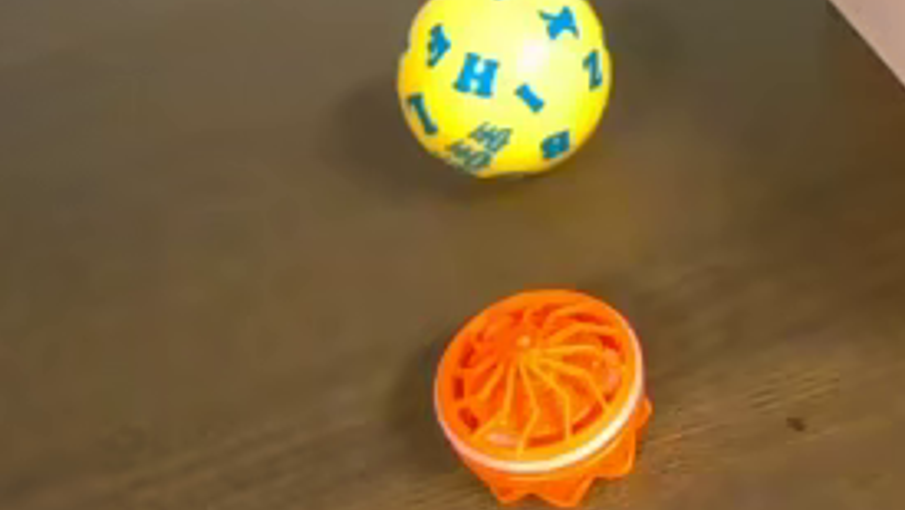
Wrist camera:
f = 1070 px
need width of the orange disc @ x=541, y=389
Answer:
50 millimeters
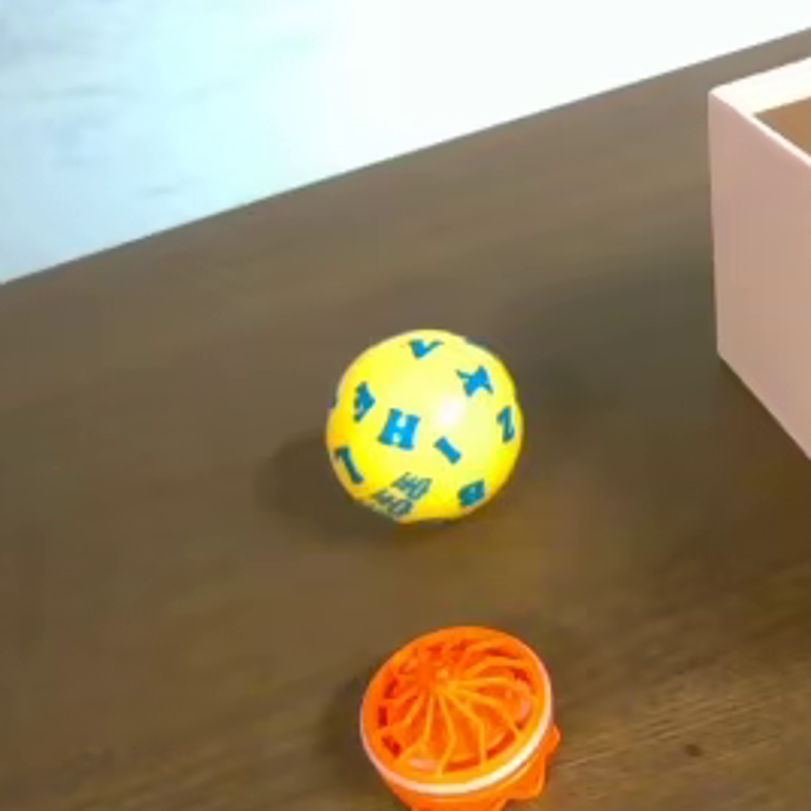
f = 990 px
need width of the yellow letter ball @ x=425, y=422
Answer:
62 millimeters
